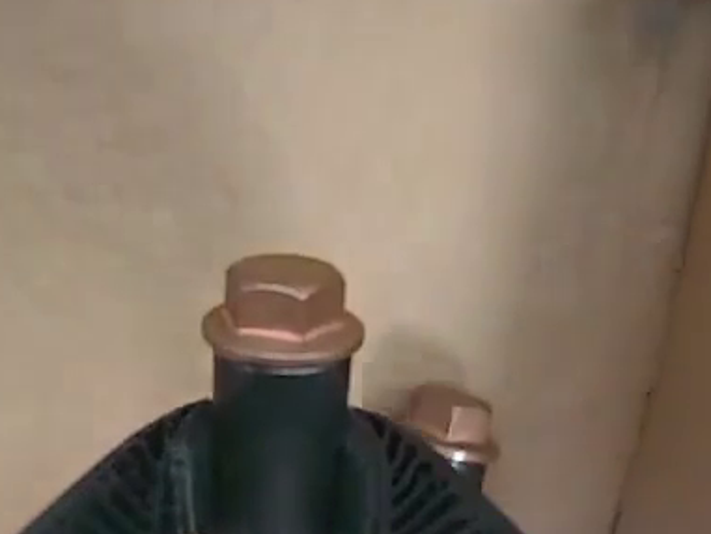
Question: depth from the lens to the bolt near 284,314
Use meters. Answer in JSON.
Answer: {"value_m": 0.107}

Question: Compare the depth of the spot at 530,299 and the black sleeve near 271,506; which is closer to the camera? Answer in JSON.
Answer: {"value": "black sleeve near 271,506"}

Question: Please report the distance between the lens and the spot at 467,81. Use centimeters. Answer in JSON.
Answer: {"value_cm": 17.3}

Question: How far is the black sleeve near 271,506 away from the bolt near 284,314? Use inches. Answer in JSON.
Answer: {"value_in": 1.1}

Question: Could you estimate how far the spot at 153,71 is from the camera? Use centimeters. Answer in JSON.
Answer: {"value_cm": 17.7}

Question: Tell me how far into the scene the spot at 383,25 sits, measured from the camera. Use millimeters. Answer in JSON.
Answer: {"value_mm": 174}

